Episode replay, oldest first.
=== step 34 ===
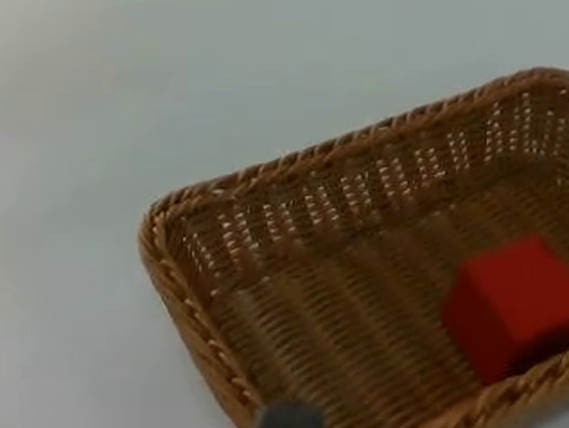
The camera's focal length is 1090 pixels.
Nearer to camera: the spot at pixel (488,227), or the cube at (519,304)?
cube at (519,304)
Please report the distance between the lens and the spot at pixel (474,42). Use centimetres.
77.9
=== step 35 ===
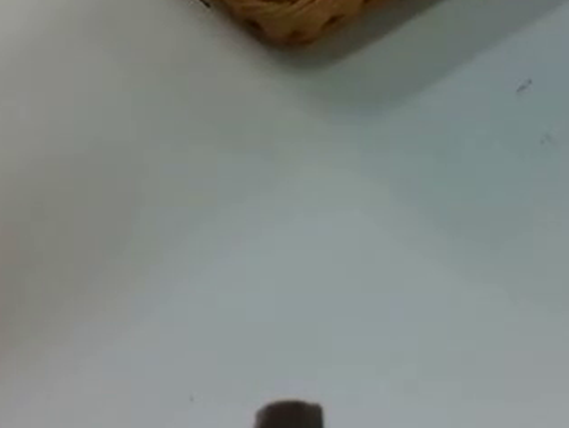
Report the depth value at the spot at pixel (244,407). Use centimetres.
44.3
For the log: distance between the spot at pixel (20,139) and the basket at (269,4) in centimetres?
14.2
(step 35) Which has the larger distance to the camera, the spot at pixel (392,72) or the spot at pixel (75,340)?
spot at pixel (392,72)
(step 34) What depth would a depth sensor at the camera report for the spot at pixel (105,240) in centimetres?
63.7
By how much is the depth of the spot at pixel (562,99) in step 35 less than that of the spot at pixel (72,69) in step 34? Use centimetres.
20.0
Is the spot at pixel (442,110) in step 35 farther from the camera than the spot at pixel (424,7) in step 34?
No
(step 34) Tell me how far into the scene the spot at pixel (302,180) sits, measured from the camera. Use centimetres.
59.4
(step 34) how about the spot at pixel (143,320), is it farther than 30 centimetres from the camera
Yes
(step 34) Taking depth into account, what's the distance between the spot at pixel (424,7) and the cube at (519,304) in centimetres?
34.3
